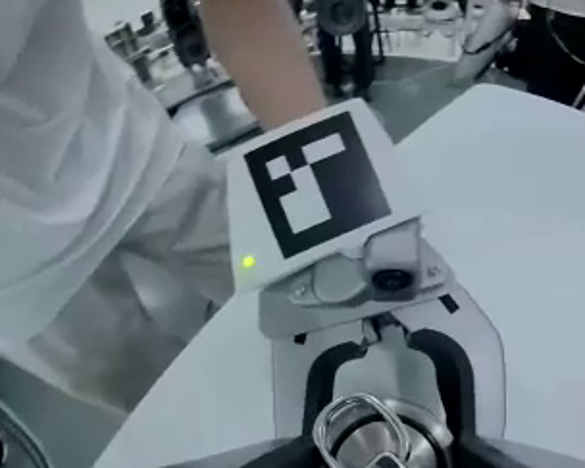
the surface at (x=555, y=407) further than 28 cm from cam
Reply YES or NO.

NO

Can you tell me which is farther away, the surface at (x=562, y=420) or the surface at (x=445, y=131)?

the surface at (x=445, y=131)

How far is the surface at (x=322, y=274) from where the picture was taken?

13.6 cm

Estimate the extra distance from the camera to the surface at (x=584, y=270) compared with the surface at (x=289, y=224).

7.8 cm

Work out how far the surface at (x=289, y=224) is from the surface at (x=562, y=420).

25.2 cm

